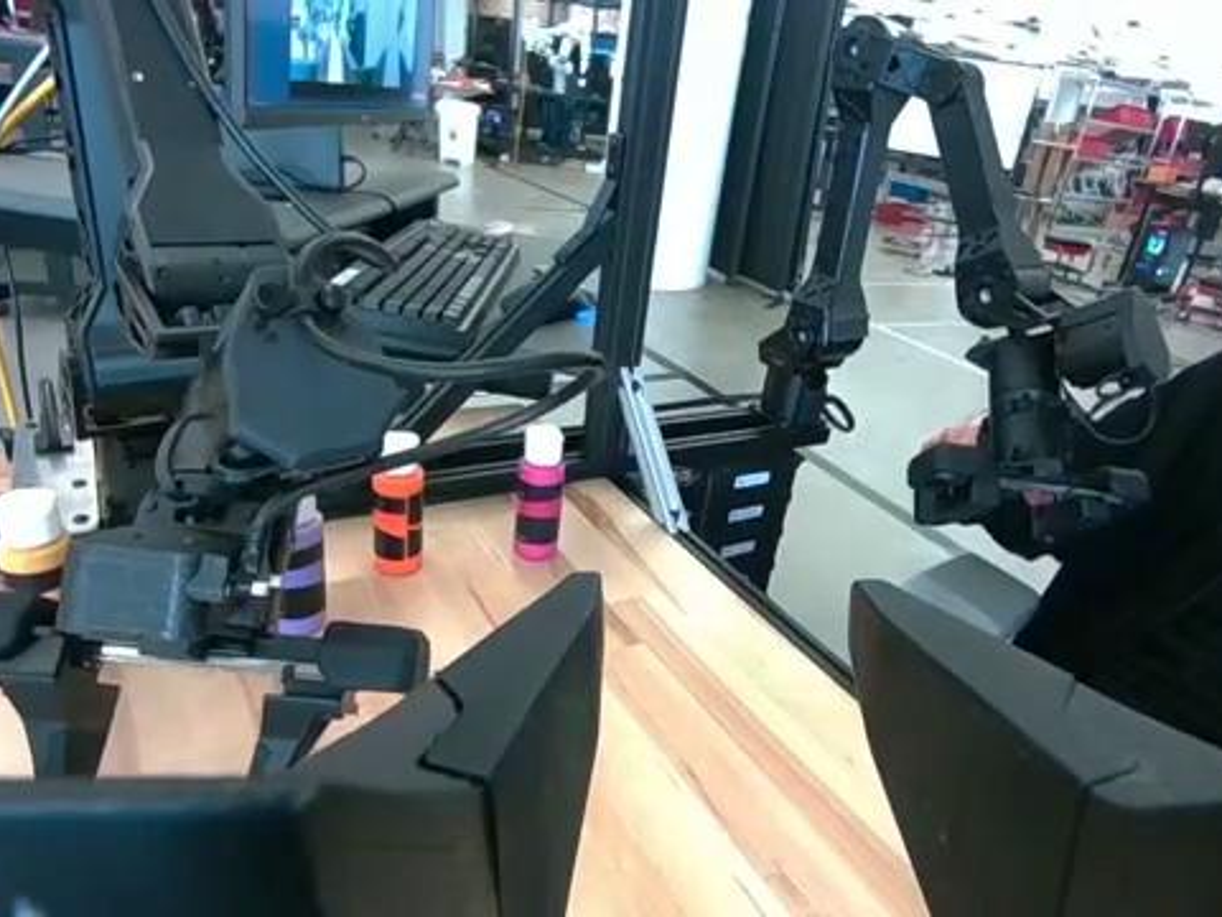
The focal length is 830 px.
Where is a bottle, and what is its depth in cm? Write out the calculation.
Position in the image: (540, 475)
Edges: (534, 559), (546, 422)
Span in pixels = √((546 − 534)² + (559 − 422)²) = 138 px
True span ≈ 10.4 cm
Distance = focal length × true span ÷ span in pixels = 830 × 10.4 ÷ 138 = 62.6 cm
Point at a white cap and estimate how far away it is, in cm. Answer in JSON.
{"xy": [26, 508], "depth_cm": 42.2}
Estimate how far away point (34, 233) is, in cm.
85.2
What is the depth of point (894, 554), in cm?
238.5
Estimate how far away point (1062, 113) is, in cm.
408.6
